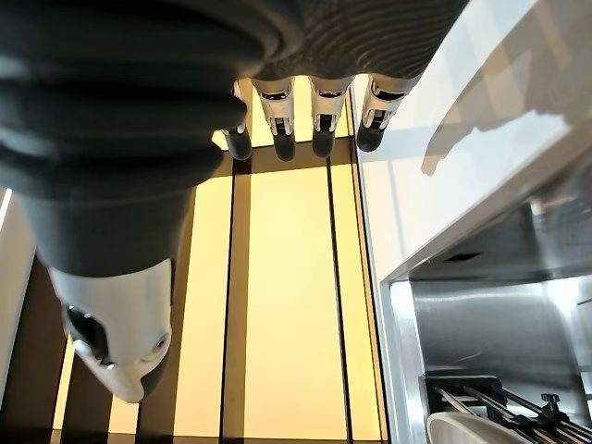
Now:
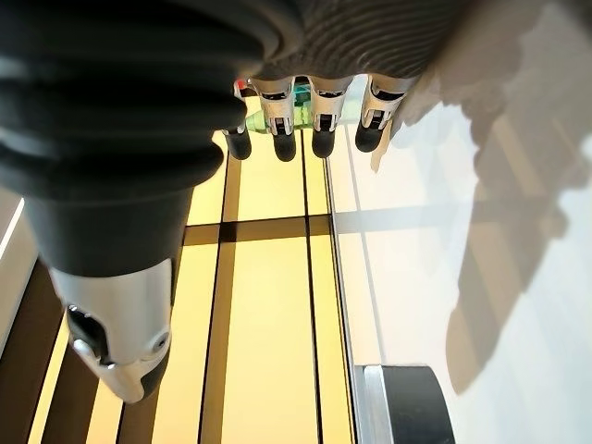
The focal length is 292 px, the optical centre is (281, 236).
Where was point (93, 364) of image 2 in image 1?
on the gripper
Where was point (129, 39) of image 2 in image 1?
on the gripper
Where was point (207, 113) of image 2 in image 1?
on the gripper
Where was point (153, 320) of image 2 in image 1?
on the gripper
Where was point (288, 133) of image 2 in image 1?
on the gripper
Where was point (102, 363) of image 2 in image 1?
on the gripper
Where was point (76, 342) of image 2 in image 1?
on the gripper
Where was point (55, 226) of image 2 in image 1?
on the gripper
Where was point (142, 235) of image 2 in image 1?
on the gripper
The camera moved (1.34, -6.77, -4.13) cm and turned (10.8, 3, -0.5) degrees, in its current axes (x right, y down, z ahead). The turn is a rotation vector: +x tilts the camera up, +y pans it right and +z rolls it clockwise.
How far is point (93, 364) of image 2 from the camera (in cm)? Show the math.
Match in image 1: it moves with the camera, so can't triangulate
Depth by eye ≈ 8.2 cm
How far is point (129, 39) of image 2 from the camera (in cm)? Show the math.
Match in image 1: it moves with the camera, so can't triangulate
Depth by eye ≈ 4.7 cm
